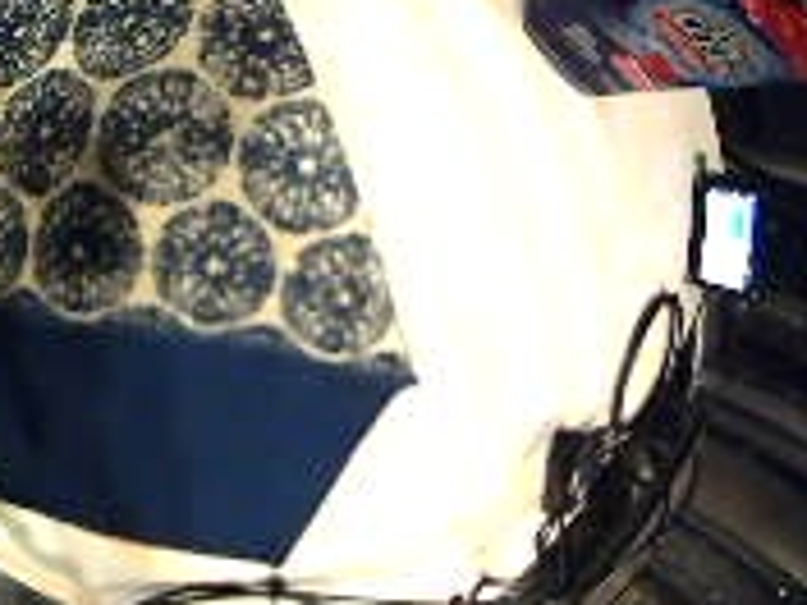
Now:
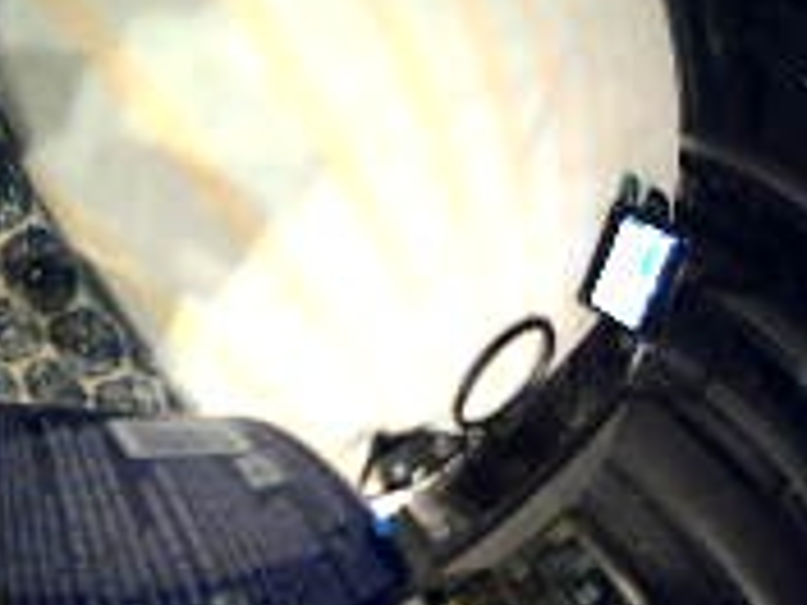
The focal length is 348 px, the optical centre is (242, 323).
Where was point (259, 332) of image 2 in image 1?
[493, 245]
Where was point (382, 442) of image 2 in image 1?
[561, 438]
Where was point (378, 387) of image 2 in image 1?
[573, 361]
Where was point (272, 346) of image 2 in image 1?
[503, 271]
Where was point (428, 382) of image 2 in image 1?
[604, 364]
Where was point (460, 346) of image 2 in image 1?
[626, 318]
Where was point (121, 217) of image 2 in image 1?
[364, 49]
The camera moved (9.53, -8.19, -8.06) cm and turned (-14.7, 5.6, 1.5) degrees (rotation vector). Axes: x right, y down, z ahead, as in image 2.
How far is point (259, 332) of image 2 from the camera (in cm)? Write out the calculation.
Same point in image 1: (493, 245)
Lens distortion: too large to triangulate
Depth ~ 21.8 cm
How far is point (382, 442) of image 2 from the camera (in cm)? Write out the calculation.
Same point in image 1: (561, 438)
Lens distortion: too large to triangulate
Depth ~ 31.7 cm
